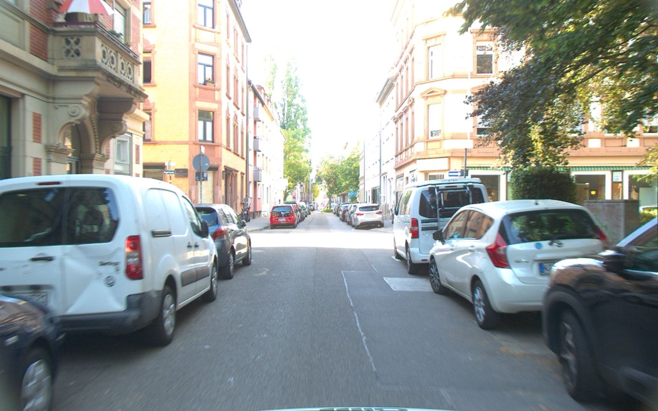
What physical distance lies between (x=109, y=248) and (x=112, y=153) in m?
11.7

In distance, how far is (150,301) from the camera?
17.6 ft

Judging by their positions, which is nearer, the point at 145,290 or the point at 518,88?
the point at 145,290

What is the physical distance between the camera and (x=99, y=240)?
5.29 metres

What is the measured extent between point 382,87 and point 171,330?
42788mm

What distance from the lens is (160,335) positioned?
581 cm

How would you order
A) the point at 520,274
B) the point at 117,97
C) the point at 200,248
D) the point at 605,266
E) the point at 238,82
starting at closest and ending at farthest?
the point at 605,266 → the point at 520,274 → the point at 200,248 → the point at 117,97 → the point at 238,82

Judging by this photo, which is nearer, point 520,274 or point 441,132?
point 520,274

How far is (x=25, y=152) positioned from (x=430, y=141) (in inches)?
957

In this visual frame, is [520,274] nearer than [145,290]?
No

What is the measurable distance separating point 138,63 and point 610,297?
46.1 feet

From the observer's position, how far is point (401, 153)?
40190 millimetres

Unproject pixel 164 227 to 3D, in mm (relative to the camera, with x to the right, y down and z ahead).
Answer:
(-1882, 265, 6133)

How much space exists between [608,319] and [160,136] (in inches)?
1240

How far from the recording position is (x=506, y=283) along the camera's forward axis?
654 cm

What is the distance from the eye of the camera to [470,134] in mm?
31263

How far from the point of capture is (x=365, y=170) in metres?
73.3

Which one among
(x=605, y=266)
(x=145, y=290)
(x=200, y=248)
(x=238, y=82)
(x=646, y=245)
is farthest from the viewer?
(x=238, y=82)

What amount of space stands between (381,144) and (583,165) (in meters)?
24.9

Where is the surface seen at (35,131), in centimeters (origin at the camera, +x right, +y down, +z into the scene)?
(-635, -144, 1175)

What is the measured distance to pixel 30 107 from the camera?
11.5 meters

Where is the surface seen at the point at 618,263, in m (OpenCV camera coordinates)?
(1.99, 0.41, 3.88)

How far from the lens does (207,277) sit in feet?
26.1
